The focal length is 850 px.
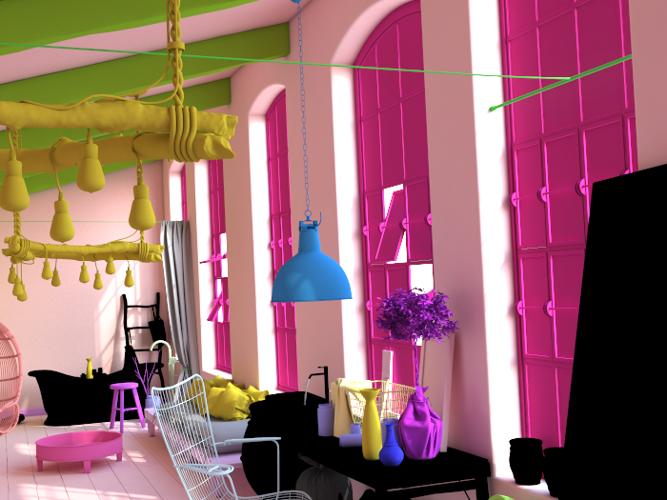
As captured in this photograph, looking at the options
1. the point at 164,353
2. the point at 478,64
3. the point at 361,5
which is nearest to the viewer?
the point at 478,64

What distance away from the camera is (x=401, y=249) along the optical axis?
15.0 metres

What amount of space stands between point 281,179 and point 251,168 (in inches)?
18.0

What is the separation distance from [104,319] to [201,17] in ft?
24.4

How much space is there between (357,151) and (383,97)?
0.57 meters

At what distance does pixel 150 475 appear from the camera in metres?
8.11

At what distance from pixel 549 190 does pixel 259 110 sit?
4832 millimetres

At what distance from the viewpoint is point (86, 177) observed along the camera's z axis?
2.97 m

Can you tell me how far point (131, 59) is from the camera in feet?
22.8

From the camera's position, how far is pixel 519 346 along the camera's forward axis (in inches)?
186

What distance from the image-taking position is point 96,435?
912cm

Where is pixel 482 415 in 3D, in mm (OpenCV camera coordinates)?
(823, 916, 4709)

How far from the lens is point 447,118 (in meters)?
4.98

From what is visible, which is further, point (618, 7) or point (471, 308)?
point (471, 308)

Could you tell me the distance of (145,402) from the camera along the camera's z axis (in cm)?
1185

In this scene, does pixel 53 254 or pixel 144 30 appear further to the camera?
pixel 53 254

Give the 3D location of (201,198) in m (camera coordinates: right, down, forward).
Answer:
(-1.76, -0.69, 11.20)

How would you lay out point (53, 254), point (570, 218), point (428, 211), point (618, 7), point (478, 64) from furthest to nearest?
1. point (53, 254)
2. point (428, 211)
3. point (478, 64)
4. point (570, 218)
5. point (618, 7)

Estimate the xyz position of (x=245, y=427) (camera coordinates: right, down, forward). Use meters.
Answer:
(-0.82, 1.64, 7.80)

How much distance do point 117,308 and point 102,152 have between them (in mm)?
9969

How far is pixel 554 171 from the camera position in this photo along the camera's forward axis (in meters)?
4.42

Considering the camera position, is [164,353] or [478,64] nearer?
[478,64]

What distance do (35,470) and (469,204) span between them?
5.93 meters
